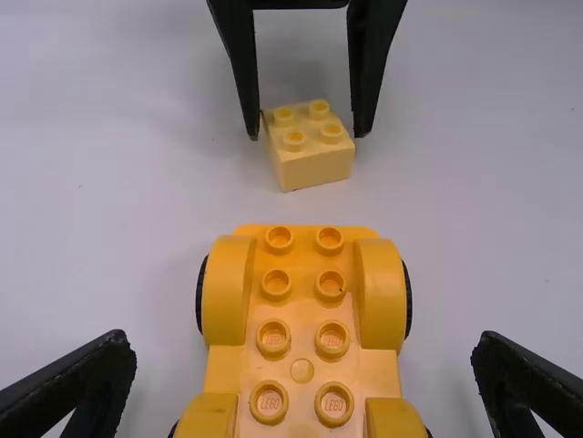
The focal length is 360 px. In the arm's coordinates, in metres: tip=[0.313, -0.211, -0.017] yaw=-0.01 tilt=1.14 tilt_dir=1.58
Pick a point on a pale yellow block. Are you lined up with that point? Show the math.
Pale yellow block: at (308, 141)
Where the gripper would land, going straight down: (301, 352)
Error right in the image ≈ 0.004 m
Error up in the image ≈ 0.085 m
Image right, in the arm's axes = (cos(yaw), sin(yaw)) = (cos(-0.01), sin(-0.01)) = (1.000, -0.010)
Image up, in the arm's axes = (-sin(yaw), cos(yaw)) = (0.010, 1.000)
Move = error right · image right + error up · image up = 0.004 · (1.000, -0.010) + 0.085 · (0.010, 1.000) = (0.005, 0.085) m
New position = tip + move = (0.313, -0.211) + (0.005, 0.085) = (0.318, -0.126) m
Distance to move = √(0.005² + 0.085²) = 0.085 m
Lined up (within 0.02 m)? 0.085 ≥ 0.02, so no
